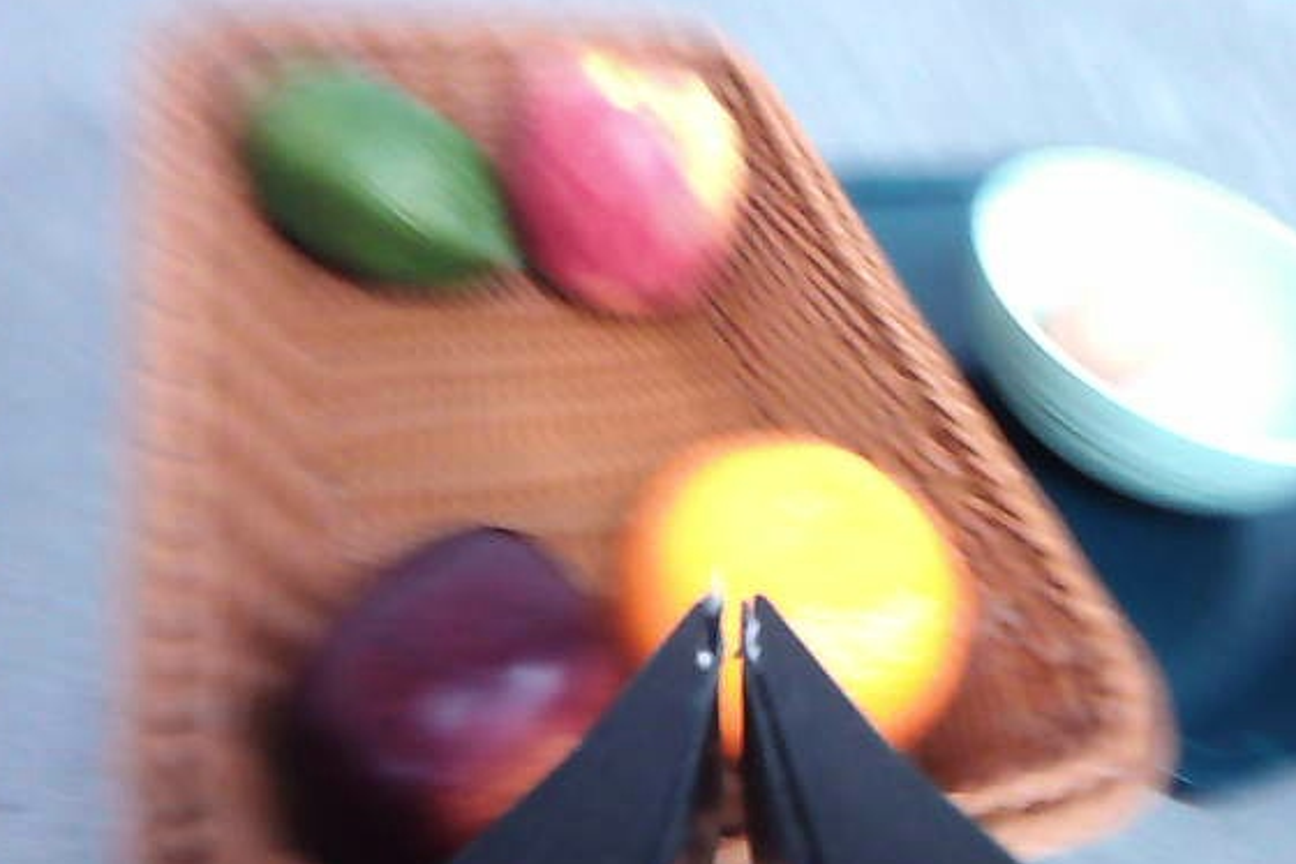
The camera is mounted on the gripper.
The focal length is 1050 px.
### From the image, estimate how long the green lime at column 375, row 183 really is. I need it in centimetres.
It measures roughly 9.1 cm.

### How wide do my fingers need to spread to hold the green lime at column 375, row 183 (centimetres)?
It measures about 5.6 cm.

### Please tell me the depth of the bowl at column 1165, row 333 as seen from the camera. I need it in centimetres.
It's about 40.7 cm away.

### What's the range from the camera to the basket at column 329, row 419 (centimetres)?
The depth is 29.9 cm.

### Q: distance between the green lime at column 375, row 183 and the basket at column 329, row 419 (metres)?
Straight line: 0.069 m.

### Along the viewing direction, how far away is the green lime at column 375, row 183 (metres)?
That's 0.305 m.

